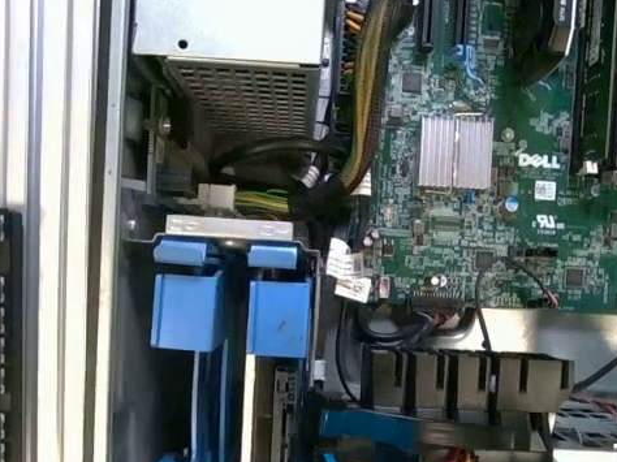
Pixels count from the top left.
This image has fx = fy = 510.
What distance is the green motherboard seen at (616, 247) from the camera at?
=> 32.2 centimetres
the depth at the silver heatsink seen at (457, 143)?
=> 31.0 centimetres
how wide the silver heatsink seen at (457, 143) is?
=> 4.4 centimetres
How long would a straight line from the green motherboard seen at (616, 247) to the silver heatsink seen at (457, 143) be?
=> 12.2 centimetres
